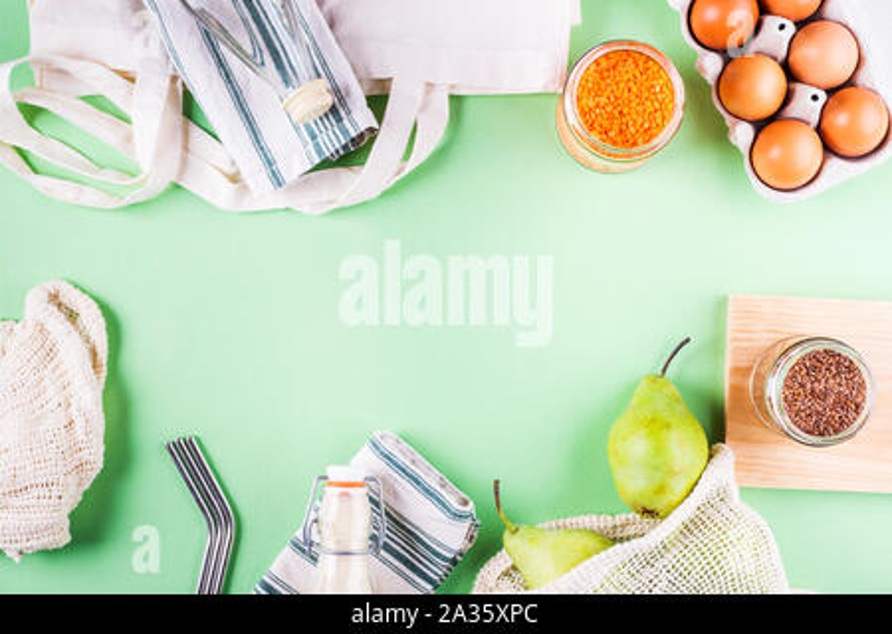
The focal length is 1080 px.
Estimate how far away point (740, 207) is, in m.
0.724
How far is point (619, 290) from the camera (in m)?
0.722
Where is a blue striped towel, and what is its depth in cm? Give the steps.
Pixel: (409, 528)
Opposite edges: (256, 593), (460, 492)
Apparent size = sqrt((460 - 256)**2 + (593 - 492)**2) = 228 px
True size ~ 14.7 cm
Distance = focal length * true size / apparent size = 1080 * 14.7 / 228 = 69.6 cm
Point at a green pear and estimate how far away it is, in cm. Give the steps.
Pixel: (657, 446)
Opposite edges: (651, 516), (684, 339)
Apparent size = sqrt((684 - 651)**2 + (516 - 339)**2) = 180 px
True size ~ 11.1 cm
Distance = focal length * true size / apparent size = 1080 * 11.1 / 180 = 66.6 cm
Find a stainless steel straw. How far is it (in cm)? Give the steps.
Pixel: (209, 510)
Opposite edges: (189, 438), (221, 591)
Apparent size = sqrt((221 - 189)**2 + (591 - 438)**2) = 156 px
True size ~ 10.3 cm
Distance = focal length * true size / apparent size = 1080 * 10.3 / 156 = 71.3 cm
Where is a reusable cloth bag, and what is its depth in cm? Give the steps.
Pixel: (669, 547)
Opposite edges: (478, 579), (768, 531)
Apparent size = sqrt((768 - 478)**2 + (579 - 531)**2) = 294 px
True size ~ 17.8 cm
Distance = focal length * true size / apparent size = 1080 * 17.8 / 294 = 65.4 cm
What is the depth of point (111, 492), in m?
0.717
